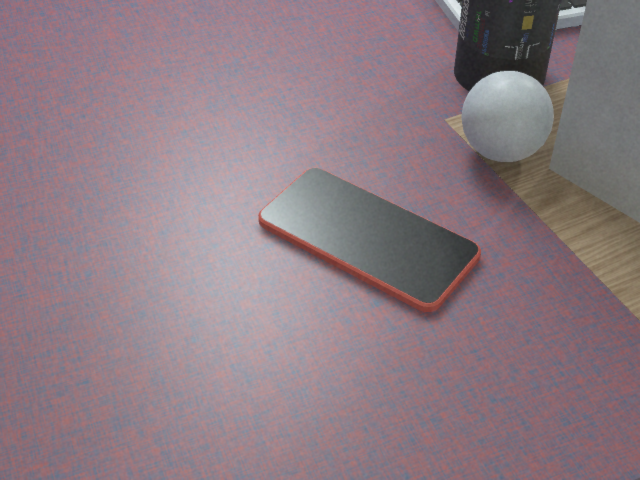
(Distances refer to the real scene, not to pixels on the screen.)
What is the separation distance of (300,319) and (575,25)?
0.415 meters

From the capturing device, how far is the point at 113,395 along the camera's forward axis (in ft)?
1.891

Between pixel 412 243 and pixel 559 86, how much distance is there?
0.234m

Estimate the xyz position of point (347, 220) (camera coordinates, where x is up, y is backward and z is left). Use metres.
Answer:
(0.014, -0.672, -0.019)

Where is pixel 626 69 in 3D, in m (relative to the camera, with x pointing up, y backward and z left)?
(0.110, -0.627, -0.198)

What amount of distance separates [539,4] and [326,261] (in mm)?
258

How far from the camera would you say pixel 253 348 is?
23.71 inches

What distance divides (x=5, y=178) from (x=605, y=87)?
1.415 ft

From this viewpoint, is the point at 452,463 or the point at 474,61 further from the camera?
the point at 474,61

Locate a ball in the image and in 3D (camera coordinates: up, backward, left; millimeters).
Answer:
(507, 116), at (87, -682, -132)

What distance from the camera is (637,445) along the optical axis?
554mm

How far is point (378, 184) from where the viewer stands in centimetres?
71.1

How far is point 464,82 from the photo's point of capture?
31.17 inches

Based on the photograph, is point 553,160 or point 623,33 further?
point 553,160

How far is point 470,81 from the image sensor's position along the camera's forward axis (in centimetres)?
78.5

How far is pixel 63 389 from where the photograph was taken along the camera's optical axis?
57.9 centimetres

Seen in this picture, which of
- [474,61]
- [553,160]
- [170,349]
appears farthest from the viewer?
[474,61]

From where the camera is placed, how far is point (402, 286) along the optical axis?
24.74 inches
